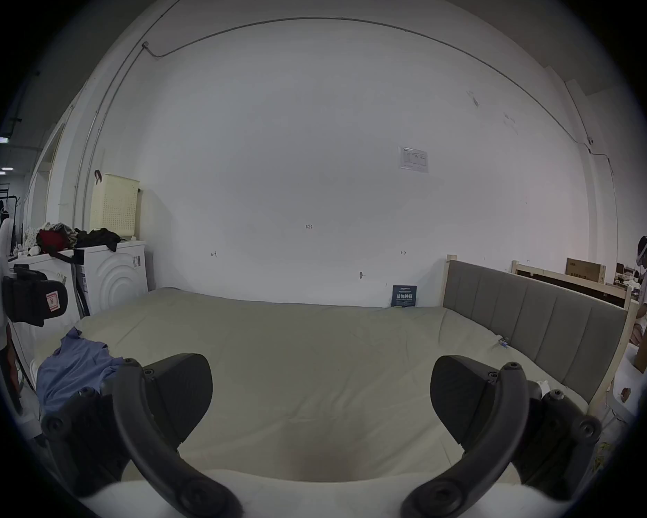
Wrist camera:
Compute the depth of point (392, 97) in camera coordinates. It's roughly 1059mm from the lens.
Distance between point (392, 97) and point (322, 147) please I'd say 687mm.
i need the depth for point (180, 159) 1102mm, roughly.
